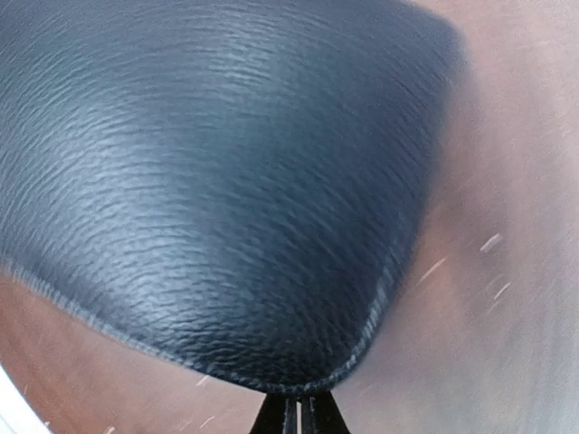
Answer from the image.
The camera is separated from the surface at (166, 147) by 4 inches.
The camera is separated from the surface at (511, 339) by 4 inches.
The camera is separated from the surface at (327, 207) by 4 inches.
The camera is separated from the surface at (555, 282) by 4 inches.
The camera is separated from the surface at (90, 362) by 4 inches.
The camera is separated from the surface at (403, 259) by 4 inches.
